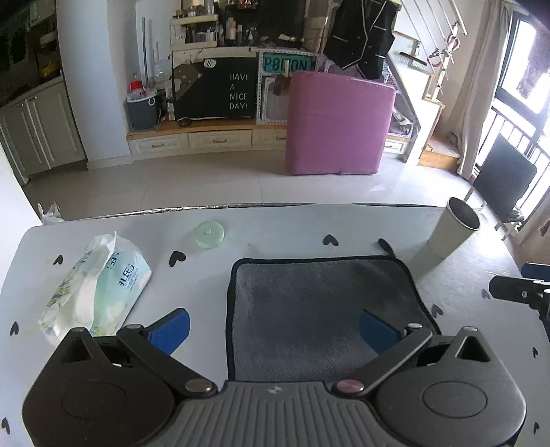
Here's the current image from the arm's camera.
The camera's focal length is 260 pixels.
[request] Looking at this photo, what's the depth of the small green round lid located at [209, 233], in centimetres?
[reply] Somewhere near 40.8 cm.
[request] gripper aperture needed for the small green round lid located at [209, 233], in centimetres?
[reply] Approximately 4.9 cm.
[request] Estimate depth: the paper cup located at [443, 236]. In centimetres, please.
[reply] The camera is 40.2 cm from the paper cup located at [443, 236].
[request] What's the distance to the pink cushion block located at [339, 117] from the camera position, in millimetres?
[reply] Depth: 1505 mm.
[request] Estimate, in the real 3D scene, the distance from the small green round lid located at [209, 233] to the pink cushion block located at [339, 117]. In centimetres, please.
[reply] The distance is about 149.5 cm.
